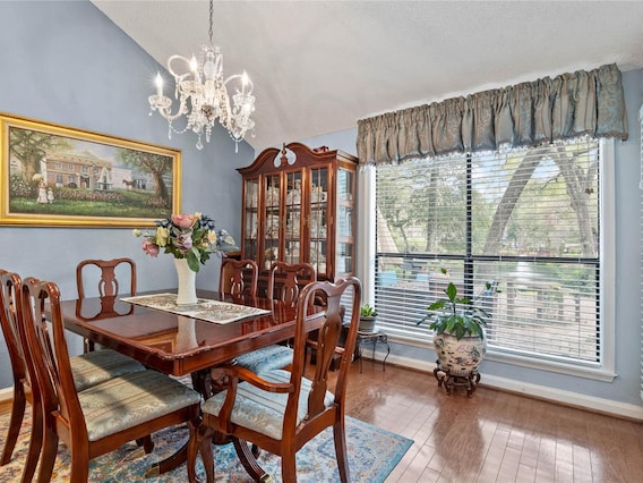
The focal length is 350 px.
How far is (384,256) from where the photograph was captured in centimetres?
354

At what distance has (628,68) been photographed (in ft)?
7.65

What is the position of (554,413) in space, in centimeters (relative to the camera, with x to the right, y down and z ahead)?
(162, 119, 245)

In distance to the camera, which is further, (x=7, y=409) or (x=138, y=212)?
(x=138, y=212)

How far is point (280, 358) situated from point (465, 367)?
58.0 inches

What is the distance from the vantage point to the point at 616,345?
2.40 meters

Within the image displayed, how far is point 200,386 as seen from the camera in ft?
5.92

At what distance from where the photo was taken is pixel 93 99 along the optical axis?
10.1ft

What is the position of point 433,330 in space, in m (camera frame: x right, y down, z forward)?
(0.94, 0.75, 2.99)

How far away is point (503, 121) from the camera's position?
262cm

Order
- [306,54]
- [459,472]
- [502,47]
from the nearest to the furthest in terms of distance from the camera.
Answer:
[459,472], [502,47], [306,54]

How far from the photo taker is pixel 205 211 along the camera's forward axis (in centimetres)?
397

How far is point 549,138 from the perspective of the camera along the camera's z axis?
8.10ft

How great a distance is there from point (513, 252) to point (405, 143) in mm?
1266

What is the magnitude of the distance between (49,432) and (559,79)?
349 centimetres

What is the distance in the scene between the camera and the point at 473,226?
3.01m

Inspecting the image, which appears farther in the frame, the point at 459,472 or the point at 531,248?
the point at 531,248

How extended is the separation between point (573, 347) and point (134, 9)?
442 centimetres

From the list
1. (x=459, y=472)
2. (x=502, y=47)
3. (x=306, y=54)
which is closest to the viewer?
(x=459, y=472)

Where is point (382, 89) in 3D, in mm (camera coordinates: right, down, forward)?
(524, -1314, 3053)

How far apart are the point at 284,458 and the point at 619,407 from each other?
242cm

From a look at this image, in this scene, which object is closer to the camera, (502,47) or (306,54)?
(502,47)

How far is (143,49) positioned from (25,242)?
204 cm
